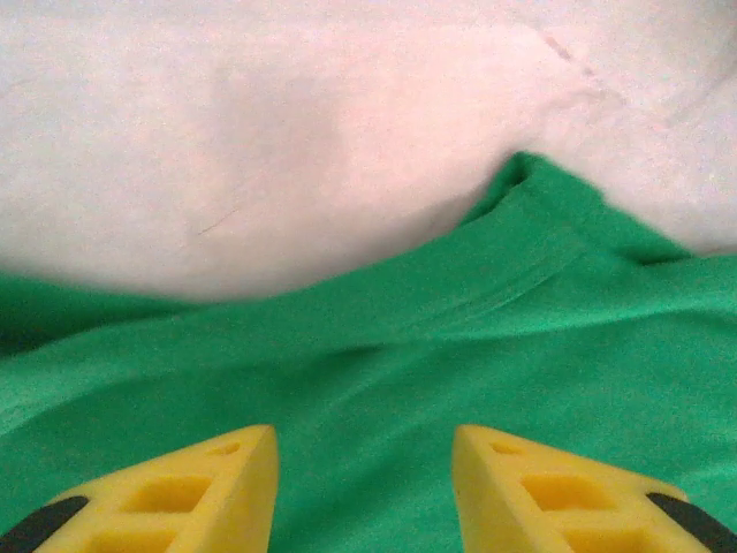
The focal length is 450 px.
How far is the spot at (441, 80) from where the picture was taken (cm)? Number only. Answer: 11.8
Estimate depth: the spot at (682, 505). Report lengths in cm. Number only. Answer: 6.1
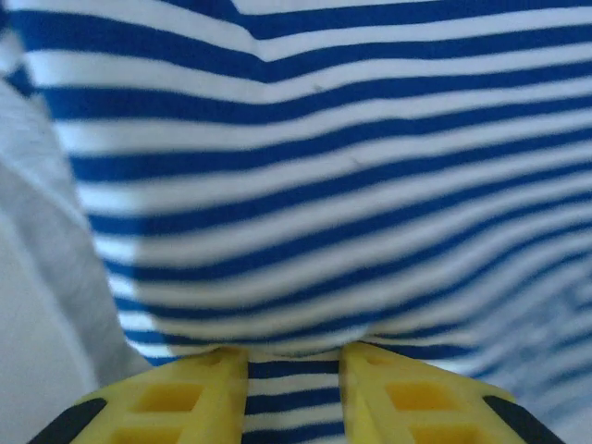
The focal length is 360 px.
How far is the spot at (449, 40) from where the picture was taken (cm)? Number only. Answer: 9.7
Estimate depth: the spot at (245, 188). Report lengths in cm. Number only. Answer: 8.1
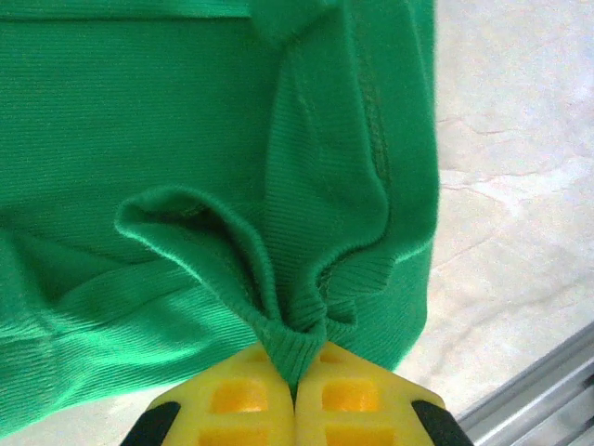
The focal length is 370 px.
How far is the spot at (247, 114) from where the picture was taken (cm)? Number only. Answer: 15.1
Estimate depth: the spot at (208, 88). Report lengths in cm. Number only. Answer: 14.6
